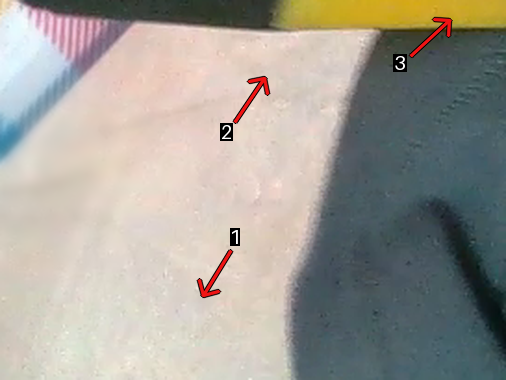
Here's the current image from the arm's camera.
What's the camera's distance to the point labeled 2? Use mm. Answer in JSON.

{"result_mm": 551}

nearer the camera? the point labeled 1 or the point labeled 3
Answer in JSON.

{"result": "point labeled 3"}

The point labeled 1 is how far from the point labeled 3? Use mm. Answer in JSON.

{"result_mm": 374}

